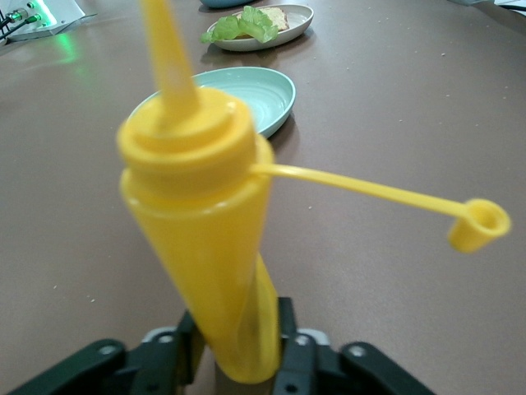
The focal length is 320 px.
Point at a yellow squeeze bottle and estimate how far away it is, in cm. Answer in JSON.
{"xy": [191, 146], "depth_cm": 6.9}
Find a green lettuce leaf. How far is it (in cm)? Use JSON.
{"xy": [255, 24], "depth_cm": 51.4}
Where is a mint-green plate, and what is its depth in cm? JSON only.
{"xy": [264, 88], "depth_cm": 40.2}
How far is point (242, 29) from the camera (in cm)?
51.7
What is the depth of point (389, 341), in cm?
17.5
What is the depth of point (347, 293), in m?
0.199
